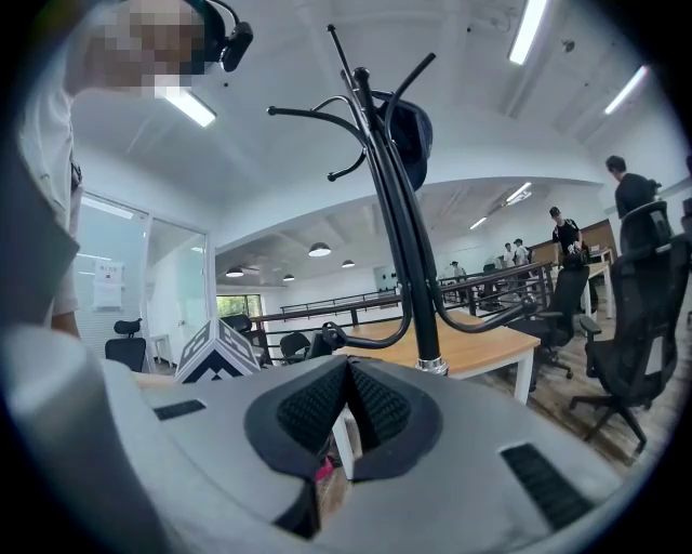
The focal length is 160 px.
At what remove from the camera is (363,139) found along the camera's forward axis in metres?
0.25

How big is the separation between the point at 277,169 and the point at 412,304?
8.257 feet

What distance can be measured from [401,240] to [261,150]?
105.00 inches

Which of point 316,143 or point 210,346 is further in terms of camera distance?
point 316,143

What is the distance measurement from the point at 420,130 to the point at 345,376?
358 mm

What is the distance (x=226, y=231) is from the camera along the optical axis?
2.14 metres

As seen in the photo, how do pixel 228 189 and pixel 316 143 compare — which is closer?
pixel 316 143

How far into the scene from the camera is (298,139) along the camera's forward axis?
179.6 cm

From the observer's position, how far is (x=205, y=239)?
2028mm

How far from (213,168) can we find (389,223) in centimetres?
302.4

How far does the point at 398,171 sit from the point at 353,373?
0.894 feet

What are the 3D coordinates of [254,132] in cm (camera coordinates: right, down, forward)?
(-123.2, -188.4, 160.0)

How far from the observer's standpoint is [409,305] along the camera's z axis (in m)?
0.22

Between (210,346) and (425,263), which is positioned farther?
(425,263)

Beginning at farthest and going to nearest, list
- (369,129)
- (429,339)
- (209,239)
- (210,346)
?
(209,239) → (369,129) → (429,339) → (210,346)

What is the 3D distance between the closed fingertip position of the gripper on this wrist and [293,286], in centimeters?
494.0

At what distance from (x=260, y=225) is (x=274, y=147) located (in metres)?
1.13

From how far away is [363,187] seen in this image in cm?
174.1

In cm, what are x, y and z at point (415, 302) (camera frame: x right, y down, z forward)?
(9.5, 4.0, 21.3)

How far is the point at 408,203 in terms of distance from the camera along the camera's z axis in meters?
0.22

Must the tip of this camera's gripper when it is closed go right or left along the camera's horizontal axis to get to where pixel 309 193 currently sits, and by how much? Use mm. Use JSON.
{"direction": "left", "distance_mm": 453}

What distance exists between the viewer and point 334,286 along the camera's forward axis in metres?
4.58

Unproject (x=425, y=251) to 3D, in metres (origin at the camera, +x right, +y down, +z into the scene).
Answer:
(0.109, -0.031, 0.213)

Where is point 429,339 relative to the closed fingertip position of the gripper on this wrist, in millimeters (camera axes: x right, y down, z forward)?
(121, 38, 96)

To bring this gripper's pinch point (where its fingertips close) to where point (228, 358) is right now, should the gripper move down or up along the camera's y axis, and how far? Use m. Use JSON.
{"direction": "down", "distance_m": 0.025}

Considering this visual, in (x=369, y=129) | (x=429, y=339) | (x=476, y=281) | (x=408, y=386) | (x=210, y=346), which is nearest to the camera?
(x=408, y=386)

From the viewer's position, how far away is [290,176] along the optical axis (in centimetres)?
193.9
